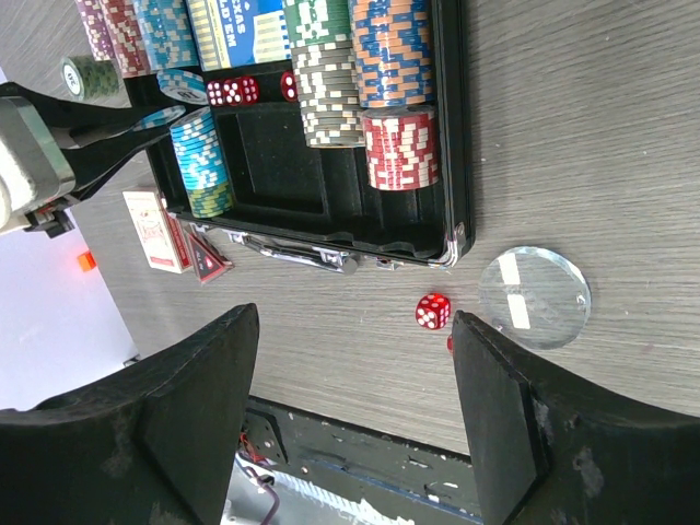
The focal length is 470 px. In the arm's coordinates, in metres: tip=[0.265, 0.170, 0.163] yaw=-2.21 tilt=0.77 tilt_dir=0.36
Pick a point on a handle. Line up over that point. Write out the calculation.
Handle: at (337, 261)
Spot straight below the gripper: (533, 191)
Error right in the image ≈ -0.113 m
Error up in the image ≈ -0.067 m
Image right, in the arm's axes = (cos(yaw), sin(yaw)) = (cos(-2.21), sin(-2.21)) = (-0.597, -0.803)
Image up, in the arm's axes = (-sin(yaw), cos(yaw)) = (0.803, -0.597)
Move = error right × image right + error up × image up = -0.113 × (-0.597, -0.803) + (-0.067) × (0.803, -0.597) = (0.014, 0.131) m
Goal = tip + move = (0.265, 0.170) + (0.014, 0.131) = (0.279, 0.301) m
Distance to move = √(0.014² + 0.131²) = 0.132 m
Already lined up (within 0.02 m)? 0.132 ≥ 0.02, so no
